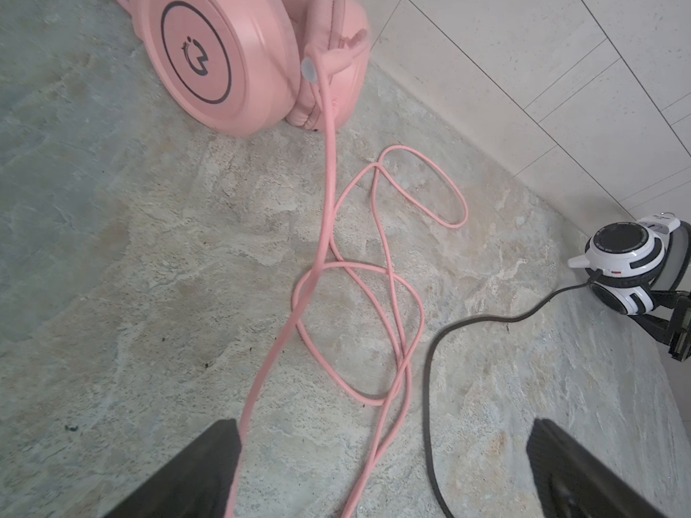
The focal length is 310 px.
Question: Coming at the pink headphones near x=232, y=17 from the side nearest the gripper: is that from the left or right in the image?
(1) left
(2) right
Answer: 2

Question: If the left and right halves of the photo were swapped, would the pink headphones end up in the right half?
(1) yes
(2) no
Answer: 1

